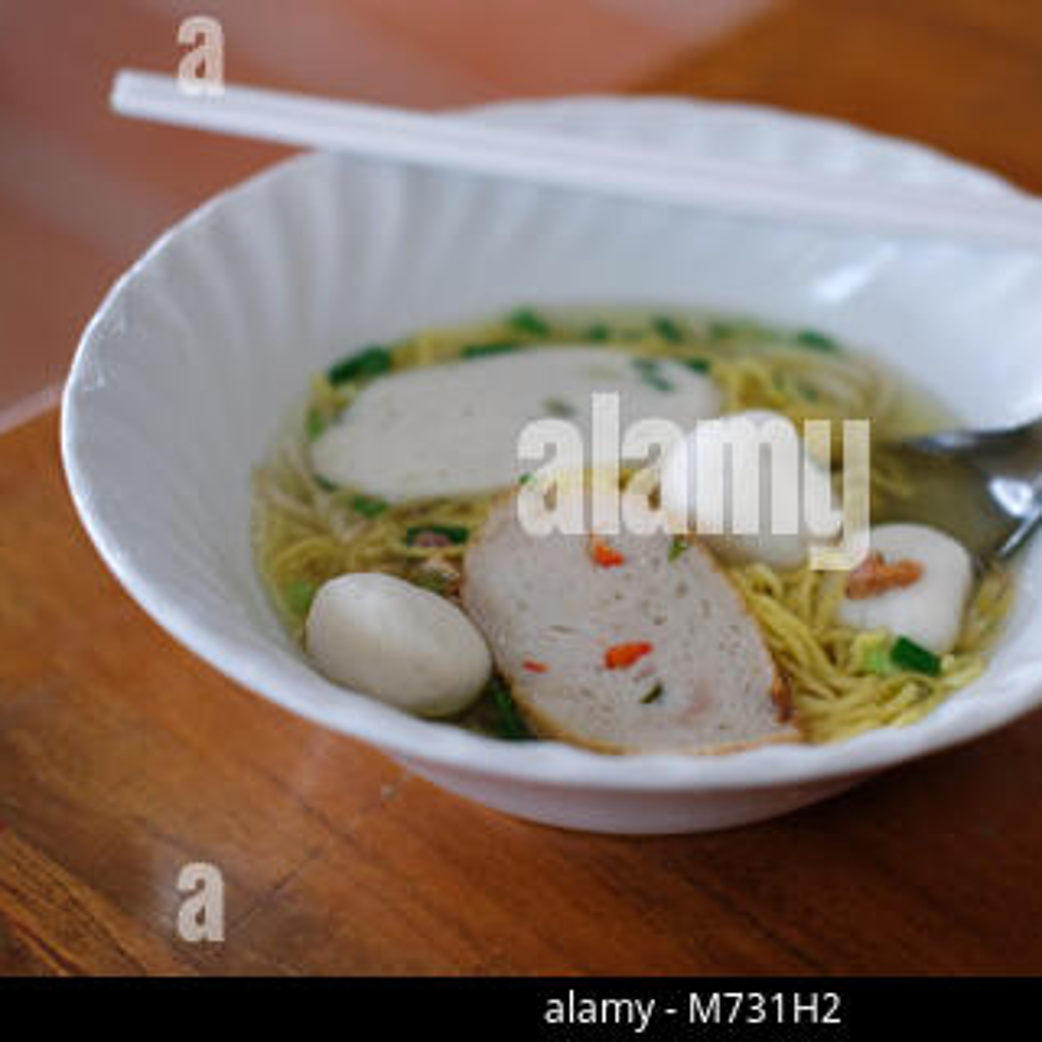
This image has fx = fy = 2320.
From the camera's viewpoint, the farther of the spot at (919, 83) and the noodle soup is the spot at (919, 83).
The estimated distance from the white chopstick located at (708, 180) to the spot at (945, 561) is 8cm.
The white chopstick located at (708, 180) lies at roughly 40cm from the camera.
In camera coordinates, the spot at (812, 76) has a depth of 50cm.
